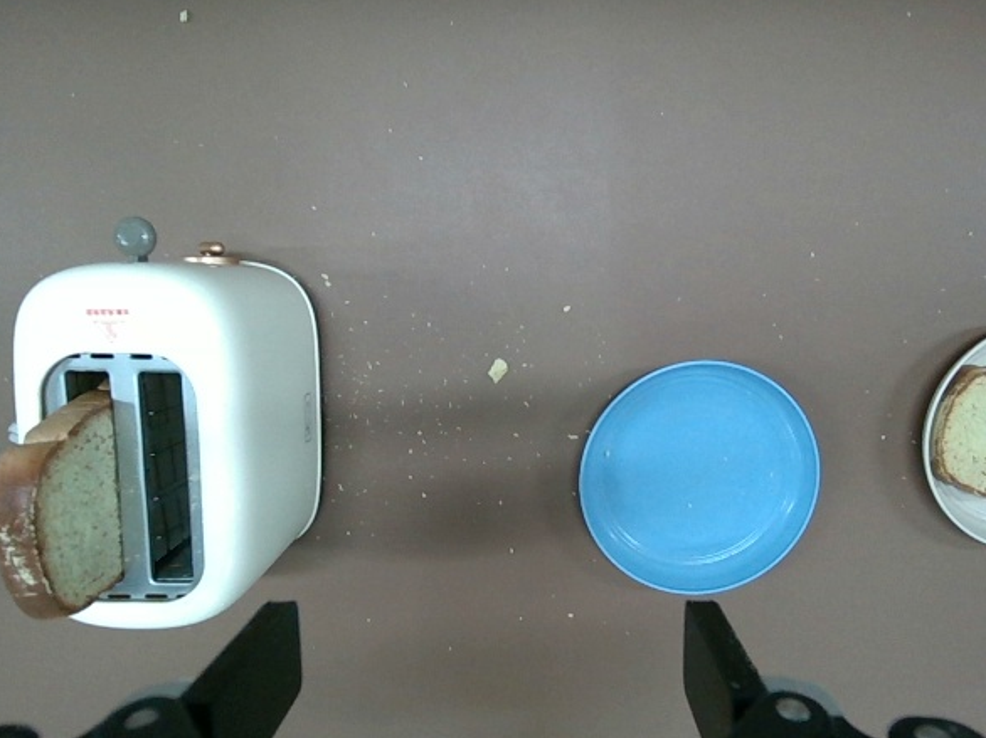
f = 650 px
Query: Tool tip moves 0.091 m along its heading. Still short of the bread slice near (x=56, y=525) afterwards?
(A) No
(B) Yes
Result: (B)
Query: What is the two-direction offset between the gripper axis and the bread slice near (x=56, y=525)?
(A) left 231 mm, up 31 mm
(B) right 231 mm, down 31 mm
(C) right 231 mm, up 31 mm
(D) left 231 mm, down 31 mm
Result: (D)
